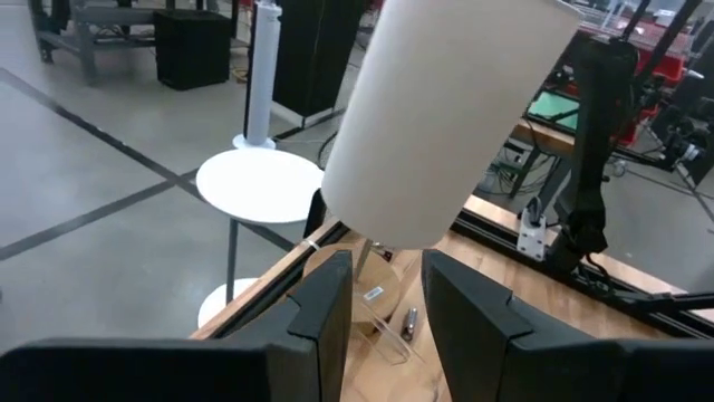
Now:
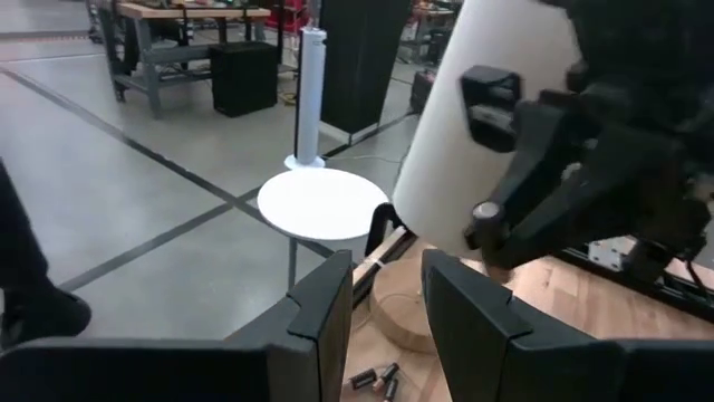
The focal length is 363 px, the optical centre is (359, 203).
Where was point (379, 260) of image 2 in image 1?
[315, 243]
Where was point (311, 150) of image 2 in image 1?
[262, 130]
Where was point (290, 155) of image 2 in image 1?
[239, 135]
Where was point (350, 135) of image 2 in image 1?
[304, 118]
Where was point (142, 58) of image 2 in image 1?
[73, 16]
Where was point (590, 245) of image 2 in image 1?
[519, 235]
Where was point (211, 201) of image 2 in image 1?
[150, 178]
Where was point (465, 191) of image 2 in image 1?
[392, 176]
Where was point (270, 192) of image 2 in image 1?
[211, 171]
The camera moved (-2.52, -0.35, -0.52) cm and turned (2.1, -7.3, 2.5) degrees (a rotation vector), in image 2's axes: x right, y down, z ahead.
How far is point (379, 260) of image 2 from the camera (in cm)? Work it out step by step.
Same point in image 1: (315, 243)
Lens distortion: small
Corrected for the turn = (315, 243) rotated by (-2.1, 7.3, -2.5) degrees = (363, 257)
Disparity in x = 363 - 379 = -16 px
Pixels from centre = 363 - 359 = 4 px
Depth = (focal length * move right - pixels from centre * move ahead) / disparity = (363 * (-2.52) - 4 * (-0.52)) / (-16) = (-914.76 - (-2.08)) / (-16) = -912.68 / (-16) = 57.0 cm
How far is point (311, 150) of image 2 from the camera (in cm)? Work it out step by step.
Same point in image 1: (262, 130)
Lens distortion: small
Corrected for the turn = (262, 130) rotated by (-2.1, 7.3, -2.5) degrees = (308, 149)
Disparity in x = 308 - 311 = -3 px, too small to triangulate
Depth by eye ≈ 260.4 cm
